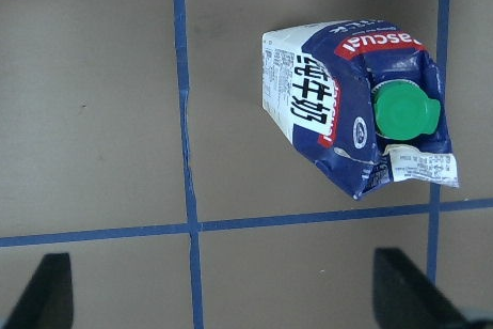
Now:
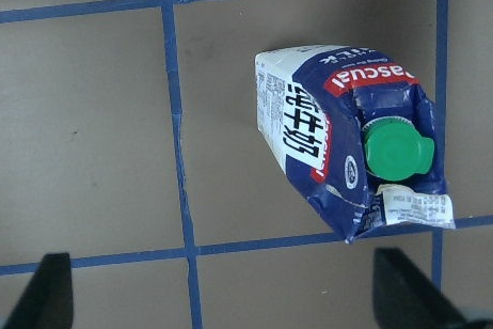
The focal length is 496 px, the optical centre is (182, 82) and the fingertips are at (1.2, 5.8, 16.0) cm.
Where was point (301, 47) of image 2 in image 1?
[308, 24]
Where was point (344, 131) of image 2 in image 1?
[354, 93]
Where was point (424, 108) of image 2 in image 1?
[430, 72]
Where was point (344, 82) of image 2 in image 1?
[354, 47]
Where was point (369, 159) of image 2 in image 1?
[378, 119]
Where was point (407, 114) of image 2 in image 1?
[414, 78]
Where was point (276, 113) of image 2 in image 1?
[284, 86]
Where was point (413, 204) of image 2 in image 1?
[419, 163]
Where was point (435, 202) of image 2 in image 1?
[440, 161]
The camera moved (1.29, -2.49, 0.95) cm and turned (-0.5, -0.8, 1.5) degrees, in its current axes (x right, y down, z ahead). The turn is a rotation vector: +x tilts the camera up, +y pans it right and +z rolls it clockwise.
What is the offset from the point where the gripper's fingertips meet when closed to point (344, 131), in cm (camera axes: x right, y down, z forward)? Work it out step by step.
Match in image 1: (354, 93)
Lens distortion: small
Without the rotation = (354, 93) rotated by (0.5, 0.8, -1.5) degrees = (362, 84)
Disparity in y = 84 - 131 = -47 px
Pixels from centre = 84 - 82 = 2 px
Depth = (focal length * move down - pixels from centre * move ahead) / disparity = (496 * (-2.49) - 2 * 0.95) / (-47) = (-1235.04 - 1.9) / (-47) = -1236.94 / (-47) = 26.3 cm
Right of the camera = (x - centre x) * depth / focal length = (344 - 182) * 26.3 / 496 = 8.6 cm
Down from the camera = (y - centre y) * depth / focal length = (131 - 82) * 26.3 / 496 = 2.6 cm
Offset = (right, down, depth) - fingertips = (8.6, 2.6, 26.3) - (1.2, 5.8, 16.0) = (7.4, -3.2, 10.3) cm
If I closed now, would that point be between the fingertips? no
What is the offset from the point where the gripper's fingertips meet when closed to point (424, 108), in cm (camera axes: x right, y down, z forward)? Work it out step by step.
Match in image 1: (430, 72)
Lens distortion: small
Without the rotation = (430, 72) rotated by (0.5, 0.8, -1.5) degrees = (438, 61)
Disparity in y = 61 - 108 = -47 px
Pixels from centre = 61 - 82 = -21 px
Depth = (focal length * move down - pixels from centre * move ahead) / disparity = (496 * (-2.49) - (-21) * 0.95) / (-47) = (-1235.04 - (-19.95)) / (-47) = -1215.09 / (-47) = 25.9 cm
Right of the camera = (x - centre x) * depth / focal length = (424 - 182) * 25.9 / 496 = 12.6 cm
Down from the camera = (y - centre y) * depth / focal length = (108 - 82) * 25.9 / 496 = 1.4 cm
Offset = (right, down, depth) - fingertips = (12.6, 1.4, 25.9) - (1.2, 5.8, 16.0) = (11.4, -4.4, 9.9) cm
If I closed now, would that point be between the fingertips? no
